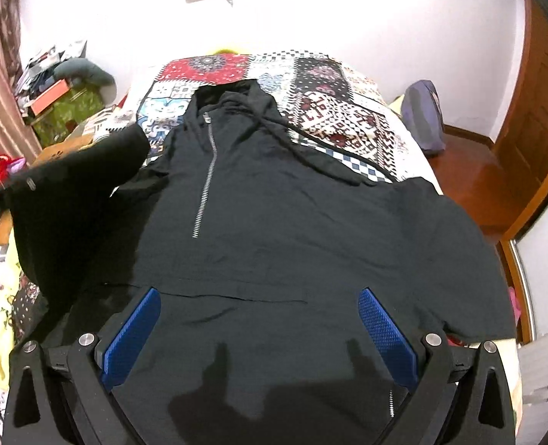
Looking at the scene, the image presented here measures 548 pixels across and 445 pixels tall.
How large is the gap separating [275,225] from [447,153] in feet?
5.166

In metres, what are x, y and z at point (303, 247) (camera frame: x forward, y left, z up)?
(0.245, -0.031, -0.026)

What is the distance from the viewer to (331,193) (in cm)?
29.3

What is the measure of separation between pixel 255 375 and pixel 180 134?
38.6 centimetres

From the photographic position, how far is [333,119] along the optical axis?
1.458ft

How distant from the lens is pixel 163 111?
1.563ft

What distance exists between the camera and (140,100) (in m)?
0.468

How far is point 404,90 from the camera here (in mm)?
1189

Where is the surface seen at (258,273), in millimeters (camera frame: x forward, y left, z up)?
(227, 15, -50)

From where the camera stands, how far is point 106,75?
107.2 centimetres

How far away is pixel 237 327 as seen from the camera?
19.3cm

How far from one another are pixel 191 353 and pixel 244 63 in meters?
0.724

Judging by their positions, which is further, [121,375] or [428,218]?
[428,218]

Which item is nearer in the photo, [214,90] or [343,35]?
[214,90]

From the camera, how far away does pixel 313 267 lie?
232mm

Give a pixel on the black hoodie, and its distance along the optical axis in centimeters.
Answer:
(303, 238), 25.2 centimeters

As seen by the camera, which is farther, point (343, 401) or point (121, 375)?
point (343, 401)

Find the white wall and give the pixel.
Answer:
[379,16]

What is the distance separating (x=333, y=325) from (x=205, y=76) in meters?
0.647
